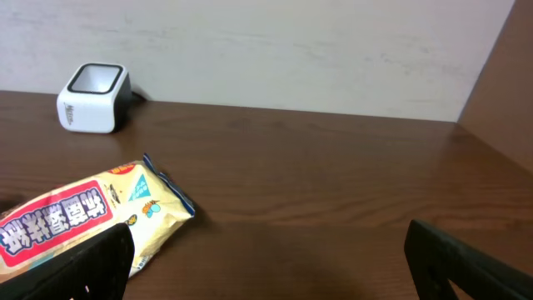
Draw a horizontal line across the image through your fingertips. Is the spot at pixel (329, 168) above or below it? Above
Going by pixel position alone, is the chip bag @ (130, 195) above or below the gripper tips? Above
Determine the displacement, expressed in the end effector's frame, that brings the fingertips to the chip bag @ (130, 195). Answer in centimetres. Left 13.4 cm, down 8.2 cm, forward 15.1 cm
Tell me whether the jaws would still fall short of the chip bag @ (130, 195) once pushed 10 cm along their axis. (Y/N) Y
